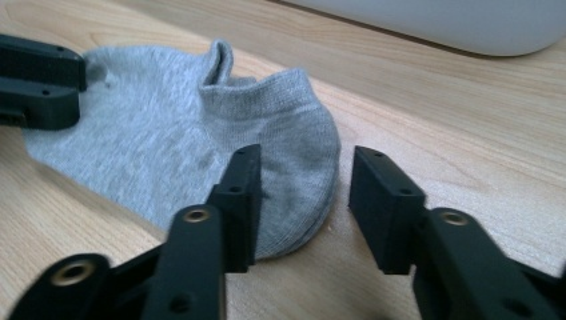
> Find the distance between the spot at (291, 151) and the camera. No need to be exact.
Estimated at 10 centimeters.
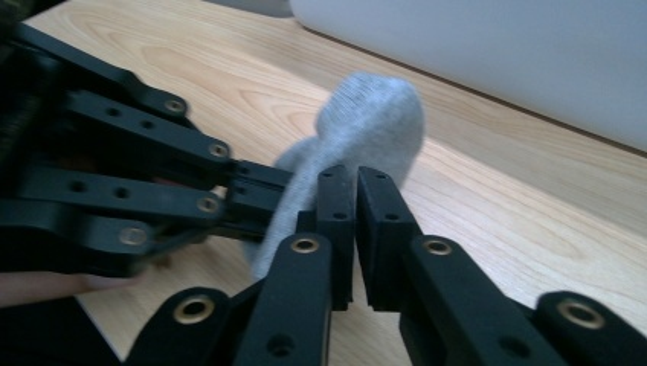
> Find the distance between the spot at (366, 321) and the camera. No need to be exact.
Estimated at 12 centimeters.
